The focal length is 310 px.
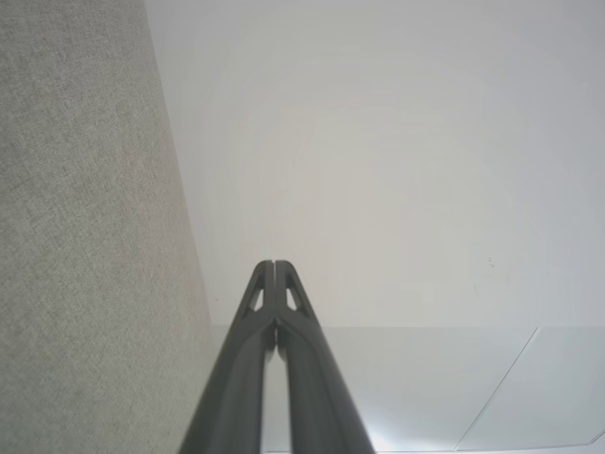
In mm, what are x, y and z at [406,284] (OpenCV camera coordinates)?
(227, 125, 701)

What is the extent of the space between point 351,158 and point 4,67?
1.634 feet

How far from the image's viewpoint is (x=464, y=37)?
438 millimetres

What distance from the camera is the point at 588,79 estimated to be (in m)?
0.450

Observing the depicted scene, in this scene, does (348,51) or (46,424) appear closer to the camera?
(46,424)

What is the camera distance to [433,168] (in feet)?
1.830

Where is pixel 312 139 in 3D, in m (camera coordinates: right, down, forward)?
(0.018, -0.157, 0.554)

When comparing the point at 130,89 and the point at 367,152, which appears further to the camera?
the point at 367,152

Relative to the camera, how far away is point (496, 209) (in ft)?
1.921

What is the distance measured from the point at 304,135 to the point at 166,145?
0.277 metres

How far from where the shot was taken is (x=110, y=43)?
21.3 cm

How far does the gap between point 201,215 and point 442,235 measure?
0.498 meters

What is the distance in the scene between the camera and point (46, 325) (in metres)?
0.156

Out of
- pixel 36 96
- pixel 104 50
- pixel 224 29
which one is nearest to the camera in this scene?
pixel 36 96

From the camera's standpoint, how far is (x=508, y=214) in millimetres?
587

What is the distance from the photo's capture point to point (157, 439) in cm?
29.0

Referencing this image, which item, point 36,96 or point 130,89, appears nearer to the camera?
point 36,96

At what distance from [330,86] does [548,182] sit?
40.8cm

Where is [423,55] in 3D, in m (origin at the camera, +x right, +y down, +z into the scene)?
(0.180, -0.257, 0.463)

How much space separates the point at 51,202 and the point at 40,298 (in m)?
0.052

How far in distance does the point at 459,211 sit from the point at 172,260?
51.4 centimetres

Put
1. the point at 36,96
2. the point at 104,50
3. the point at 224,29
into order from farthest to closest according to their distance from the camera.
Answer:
1. the point at 224,29
2. the point at 104,50
3. the point at 36,96

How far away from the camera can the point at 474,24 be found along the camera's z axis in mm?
426
